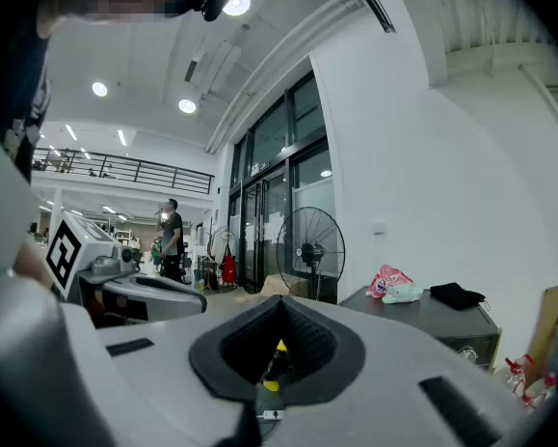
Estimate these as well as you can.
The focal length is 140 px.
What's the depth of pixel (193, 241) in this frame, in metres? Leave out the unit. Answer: 4.569
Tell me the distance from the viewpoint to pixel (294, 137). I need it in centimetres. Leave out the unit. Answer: 263.8
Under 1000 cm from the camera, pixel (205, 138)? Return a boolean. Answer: True
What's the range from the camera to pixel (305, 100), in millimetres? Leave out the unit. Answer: 2531
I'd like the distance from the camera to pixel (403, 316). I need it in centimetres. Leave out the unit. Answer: 37.2
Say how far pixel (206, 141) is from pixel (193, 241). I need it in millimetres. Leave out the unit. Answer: 3669
